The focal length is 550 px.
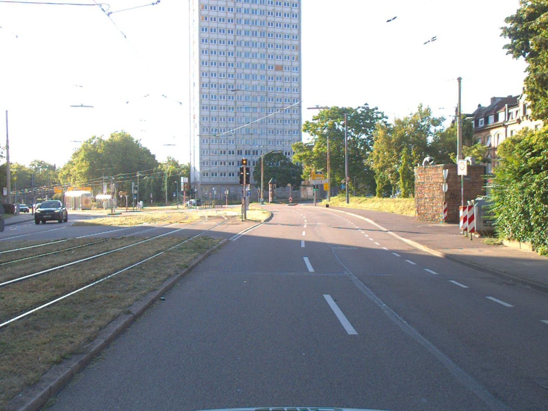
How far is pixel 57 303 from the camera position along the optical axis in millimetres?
7849

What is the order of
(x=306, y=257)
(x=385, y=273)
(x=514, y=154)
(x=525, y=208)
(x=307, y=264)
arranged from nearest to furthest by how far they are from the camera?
(x=385, y=273) → (x=307, y=264) → (x=306, y=257) → (x=525, y=208) → (x=514, y=154)

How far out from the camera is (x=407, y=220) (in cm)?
3776

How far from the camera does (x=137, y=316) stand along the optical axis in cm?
727

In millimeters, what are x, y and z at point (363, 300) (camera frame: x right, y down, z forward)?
(1483, 1500, 9210)

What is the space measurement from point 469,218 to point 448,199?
576 inches

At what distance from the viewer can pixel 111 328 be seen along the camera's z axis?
21.0 ft

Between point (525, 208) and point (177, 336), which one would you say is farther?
point (525, 208)

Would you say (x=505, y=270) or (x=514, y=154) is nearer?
(x=505, y=270)

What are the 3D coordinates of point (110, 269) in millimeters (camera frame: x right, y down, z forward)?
(-3483, 1291, 11788)

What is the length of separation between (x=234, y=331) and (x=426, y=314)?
307 centimetres

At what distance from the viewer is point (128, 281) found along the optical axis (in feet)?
32.9

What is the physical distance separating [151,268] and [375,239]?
1325 cm

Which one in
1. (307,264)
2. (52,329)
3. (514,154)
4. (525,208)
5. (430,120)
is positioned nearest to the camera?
(52,329)

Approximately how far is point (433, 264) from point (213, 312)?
8585 millimetres

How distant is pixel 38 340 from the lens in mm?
5645

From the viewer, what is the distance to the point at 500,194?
63.2ft

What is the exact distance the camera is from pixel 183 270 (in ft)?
39.0

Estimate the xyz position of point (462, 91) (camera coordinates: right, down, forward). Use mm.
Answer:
(13814, -7917, 40546)

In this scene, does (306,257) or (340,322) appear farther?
(306,257)

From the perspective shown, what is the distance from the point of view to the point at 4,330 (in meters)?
6.09

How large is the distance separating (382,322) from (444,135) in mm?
66944

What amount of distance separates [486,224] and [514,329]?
16.2 m
